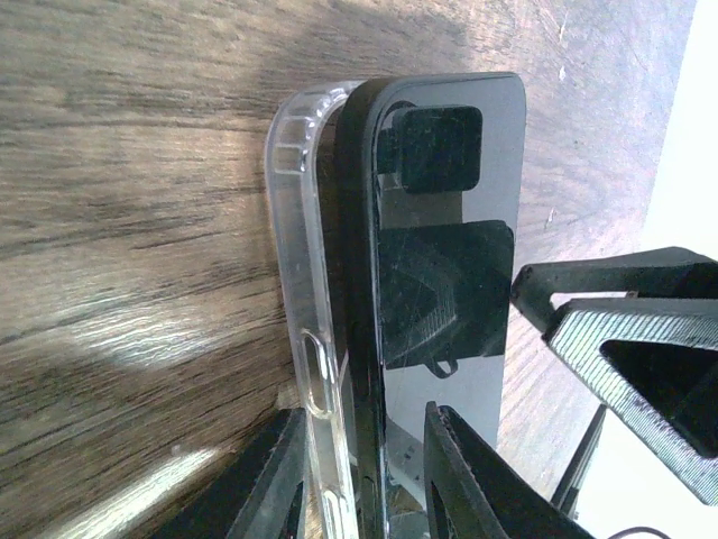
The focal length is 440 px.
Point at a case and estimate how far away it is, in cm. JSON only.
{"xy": [300, 120], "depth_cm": 7.4}
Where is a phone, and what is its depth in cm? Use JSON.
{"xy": [430, 146], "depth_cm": 8.8}
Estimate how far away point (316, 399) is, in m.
0.093
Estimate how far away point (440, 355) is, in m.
0.108
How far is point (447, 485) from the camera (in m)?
0.074
